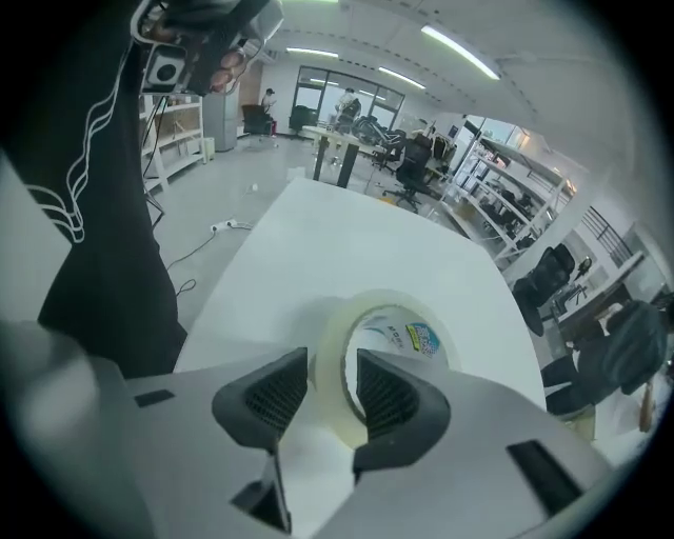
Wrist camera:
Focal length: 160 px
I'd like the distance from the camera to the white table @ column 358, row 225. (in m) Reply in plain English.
That's 0.235 m.
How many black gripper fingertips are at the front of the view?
There are two black gripper fingertips.
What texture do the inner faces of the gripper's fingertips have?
They have a ridged, grid-like texture.
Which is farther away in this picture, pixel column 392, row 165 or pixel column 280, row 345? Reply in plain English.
Pixel column 392, row 165, I'd say.
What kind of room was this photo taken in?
A workshop or open office
